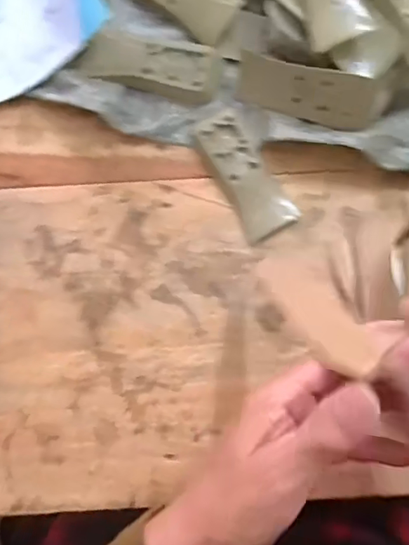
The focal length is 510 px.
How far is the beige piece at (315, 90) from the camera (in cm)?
38.1
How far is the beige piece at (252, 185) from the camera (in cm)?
38.6
